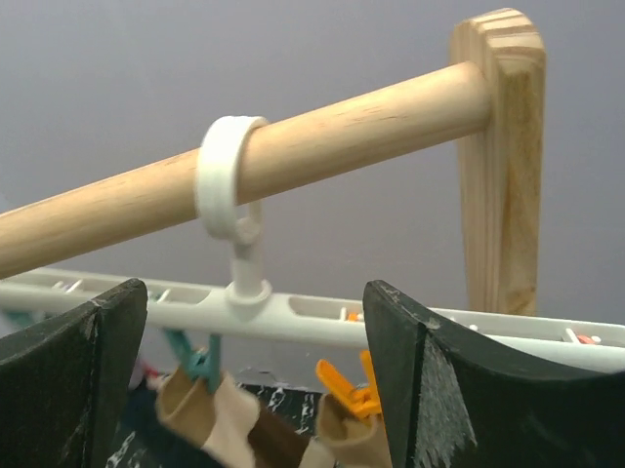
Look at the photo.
Would the teal clip at column 197, row 361 have to shift to the right or to the left to be centred horizontally in the shot? Answer: Right.
Quick one: in the image, is the teal clip at column 197, row 361 right of the orange clip at column 355, row 402 or left of it? Answer: Left.
Moving forward 0.015 meters, would the gripper's fingertips go farther than the teal clip at column 197, row 361? Answer: No.
